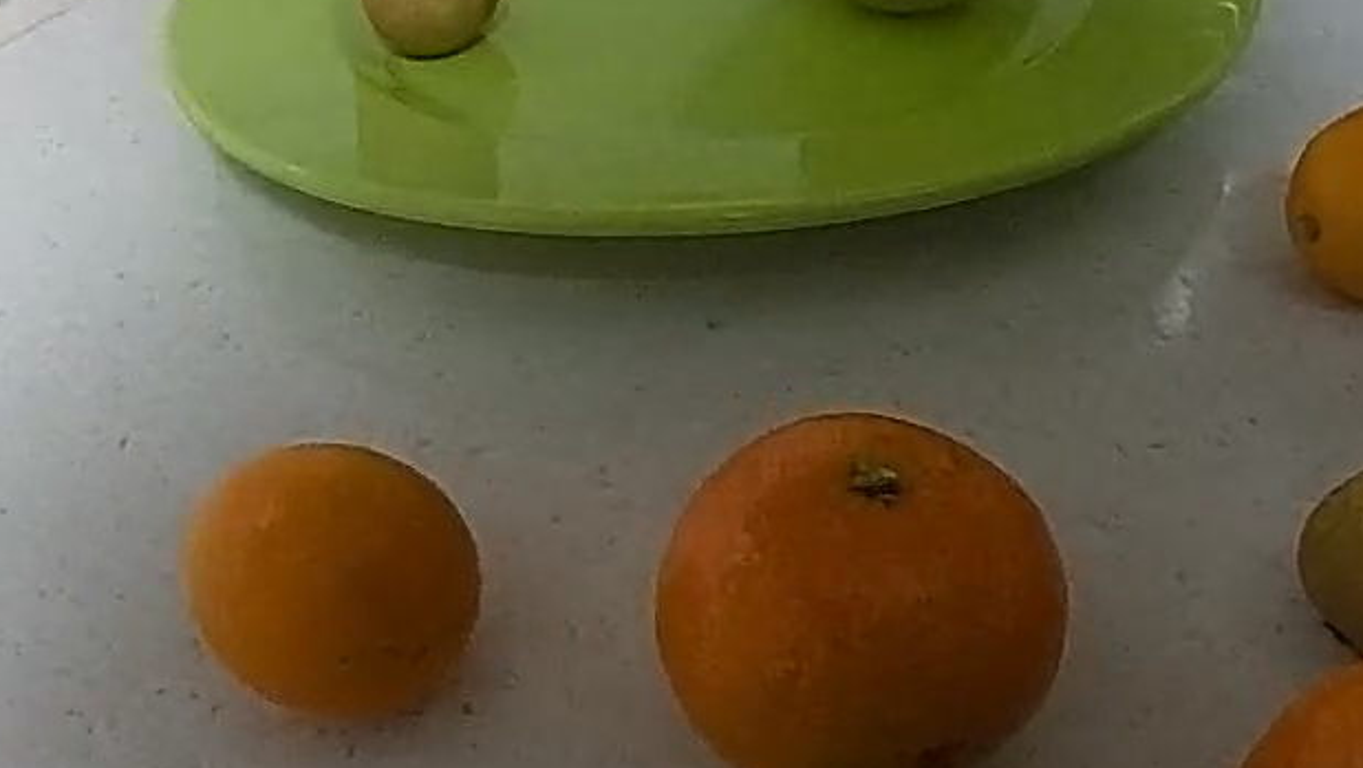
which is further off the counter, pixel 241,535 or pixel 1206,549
pixel 241,535
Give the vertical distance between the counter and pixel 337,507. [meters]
0.026 metres
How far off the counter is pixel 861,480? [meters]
0.035 metres
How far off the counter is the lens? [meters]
0.130 metres
